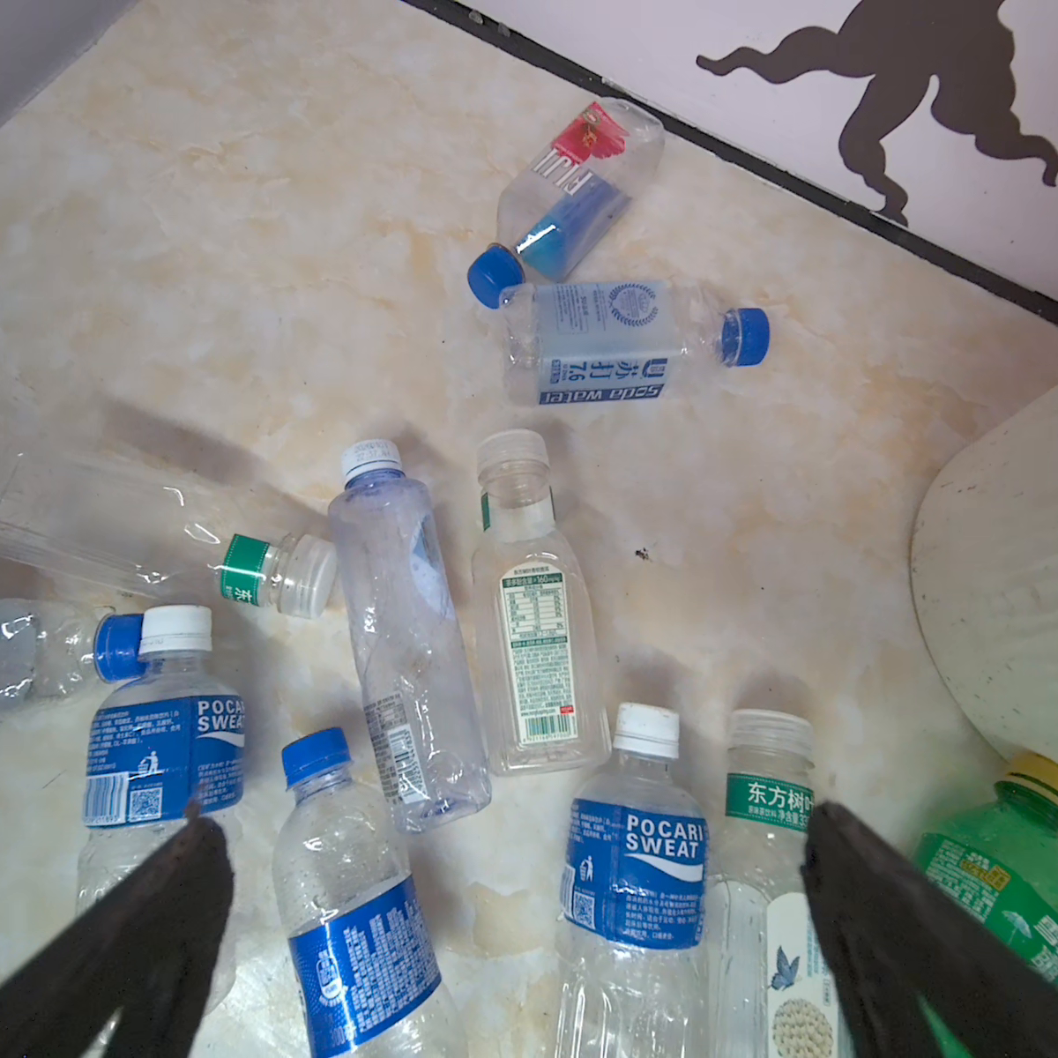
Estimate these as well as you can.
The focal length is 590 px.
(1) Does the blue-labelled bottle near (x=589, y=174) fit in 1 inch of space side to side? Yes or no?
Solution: No
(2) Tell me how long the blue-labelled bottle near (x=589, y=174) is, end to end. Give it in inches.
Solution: 6.6
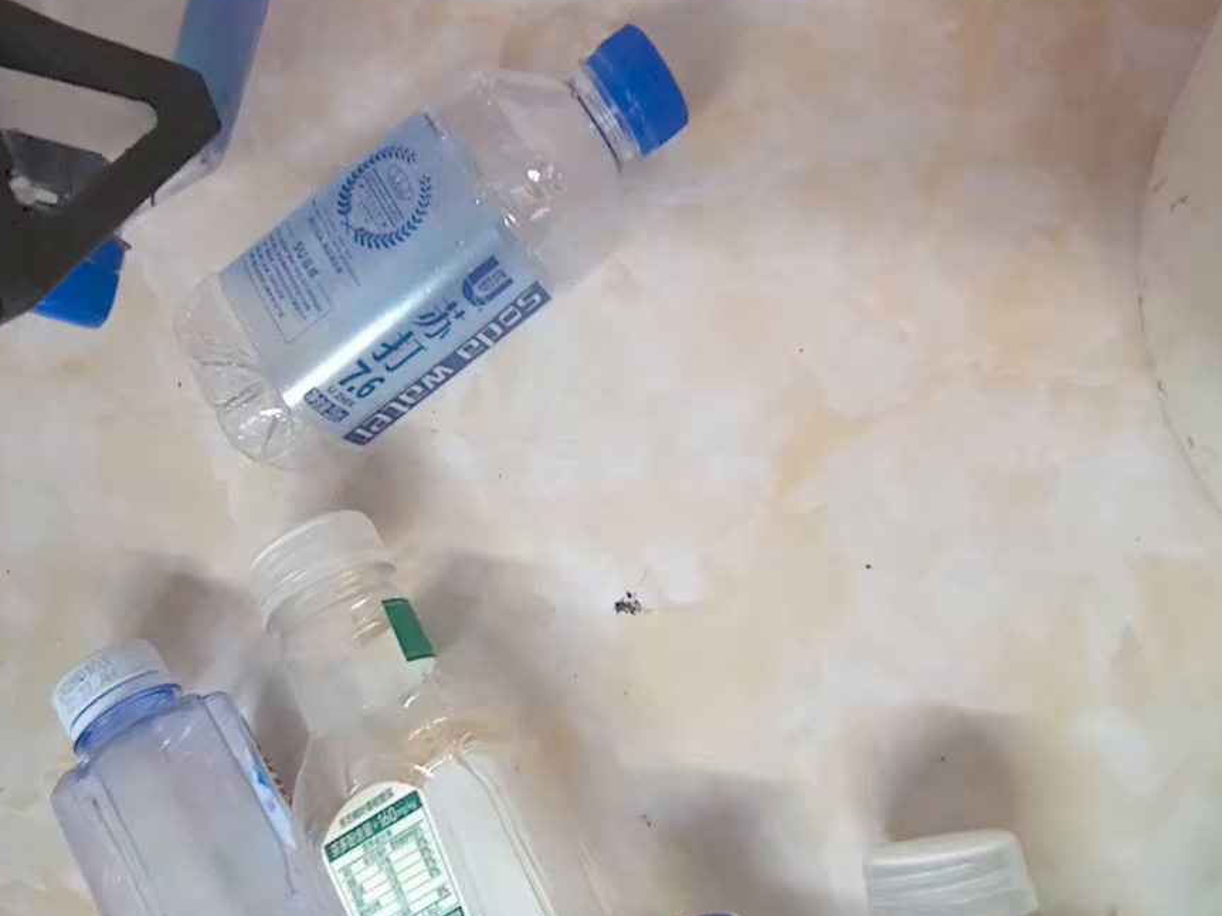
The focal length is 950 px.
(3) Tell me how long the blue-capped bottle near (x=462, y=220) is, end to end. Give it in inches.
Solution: 6.3
